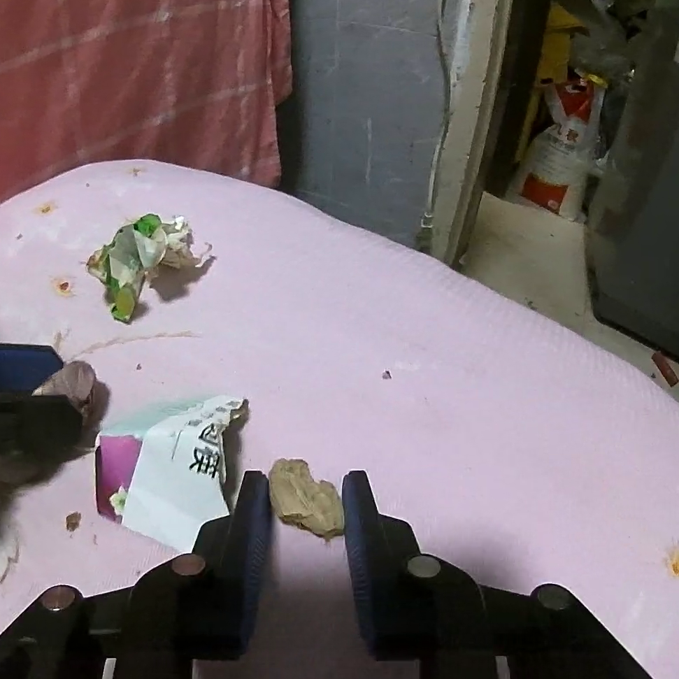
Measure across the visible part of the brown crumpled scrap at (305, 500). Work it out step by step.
True size ≈ 1.6 cm
Opposite edges: (286, 525), (322, 480)
Size in the image = sqrt((322 - 286)^2 + (525 - 480)^2) = 58 px
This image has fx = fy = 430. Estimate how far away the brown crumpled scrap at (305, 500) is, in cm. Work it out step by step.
Distance = focal length * true size / size in the image = 430 * 1.6 / 58 = 11.9 cm
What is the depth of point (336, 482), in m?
0.121
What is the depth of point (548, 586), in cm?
6.6
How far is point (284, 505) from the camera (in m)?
0.111
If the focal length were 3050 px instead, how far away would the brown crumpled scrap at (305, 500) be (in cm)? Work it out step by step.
Distance = focal length * true size / size in the image = 3050 * 1.6 / 58 = 84.1 cm
